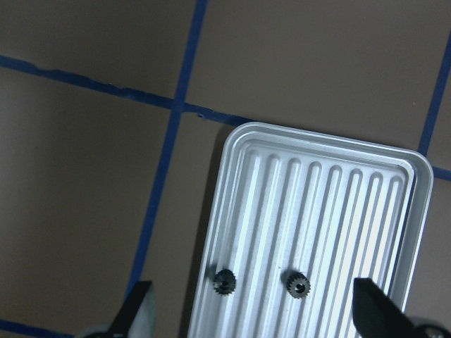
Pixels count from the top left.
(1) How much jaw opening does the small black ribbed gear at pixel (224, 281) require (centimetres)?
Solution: 2 cm
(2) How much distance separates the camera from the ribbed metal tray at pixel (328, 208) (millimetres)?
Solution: 312 mm
